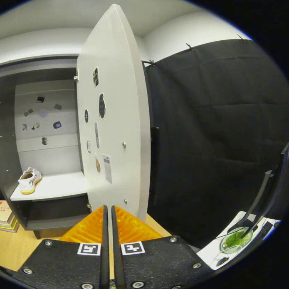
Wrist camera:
From where this photo was taken, how far away is the shelf seen at (56, 187)? Answer: about 16.9 in
Find the depth of the shoe cabinet seen at (3, 133). Answer: about 12.1 in
Which object has the greater depth, the spot at pixel (35, 75) or the spot at pixel (211, 147)? Answer: the spot at pixel (211, 147)
Tell me how far into the scene the spot at pixel (187, 106) sits, measured from the camera. Answer: about 35.4 in
